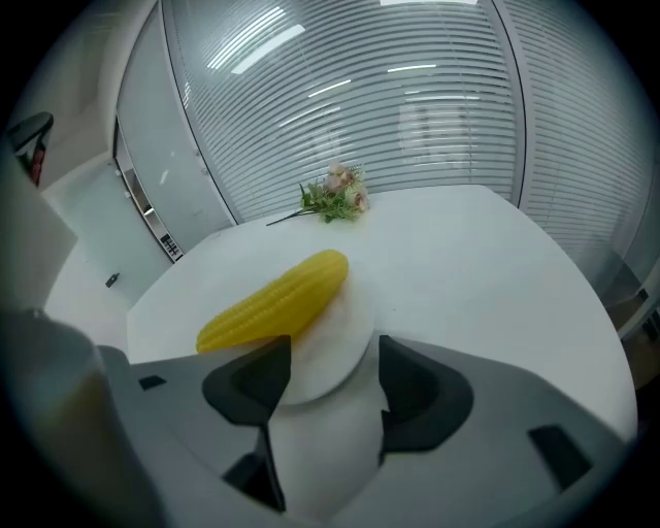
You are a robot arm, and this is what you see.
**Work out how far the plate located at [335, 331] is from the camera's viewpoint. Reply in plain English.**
The plate located at [335, 331] appears at a camera distance of 122 millimetres.

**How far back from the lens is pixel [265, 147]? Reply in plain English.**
The camera's distance to pixel [265, 147] comes out to 417 millimetres.

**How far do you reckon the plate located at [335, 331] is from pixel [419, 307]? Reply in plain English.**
The segment joining the plate located at [335, 331] and pixel [419, 307] has a length of 73 millimetres.

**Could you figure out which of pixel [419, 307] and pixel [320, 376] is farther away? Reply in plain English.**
Of pixel [419, 307] and pixel [320, 376], the one farther from the camera is pixel [419, 307].

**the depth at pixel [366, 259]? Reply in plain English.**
By my estimate, pixel [366, 259] is 191 millimetres from the camera.

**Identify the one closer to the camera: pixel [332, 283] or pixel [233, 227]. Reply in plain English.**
In the comparison between pixel [332, 283] and pixel [233, 227], the closer to the camera is pixel [332, 283].

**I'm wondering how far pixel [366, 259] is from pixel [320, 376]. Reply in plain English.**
The 3D distance between pixel [320, 376] and pixel [366, 259] comes to 138 millimetres.

